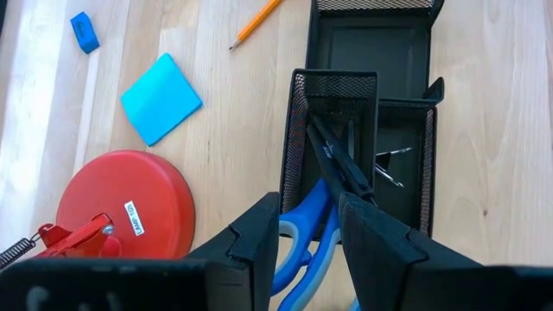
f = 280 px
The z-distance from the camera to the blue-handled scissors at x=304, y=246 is 14 cm.
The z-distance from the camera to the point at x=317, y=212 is 16 cm.
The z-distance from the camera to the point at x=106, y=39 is 34 cm.
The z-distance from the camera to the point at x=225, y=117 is 29 cm.
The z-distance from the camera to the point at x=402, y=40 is 26 cm.
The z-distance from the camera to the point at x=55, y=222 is 29 cm.
